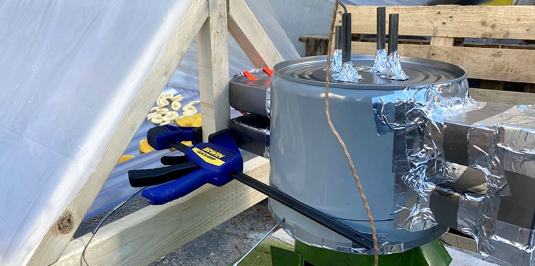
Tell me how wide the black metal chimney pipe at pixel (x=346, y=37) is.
Side to side, the width of the black metal chimney pipe at pixel (x=346, y=37) is about 1.2 cm.
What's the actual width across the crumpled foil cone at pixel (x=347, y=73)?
To fit around the crumpled foil cone at pixel (x=347, y=73), the fingers should spread 3.9 cm.
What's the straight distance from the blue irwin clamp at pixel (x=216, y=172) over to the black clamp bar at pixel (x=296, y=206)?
The actual distance between the blue irwin clamp at pixel (x=216, y=172) and the black clamp bar at pixel (x=296, y=206) is close to 16.2 cm.
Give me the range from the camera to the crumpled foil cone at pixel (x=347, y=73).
The distance between the lens and the crumpled foil cone at pixel (x=347, y=73) is 76.3 cm.
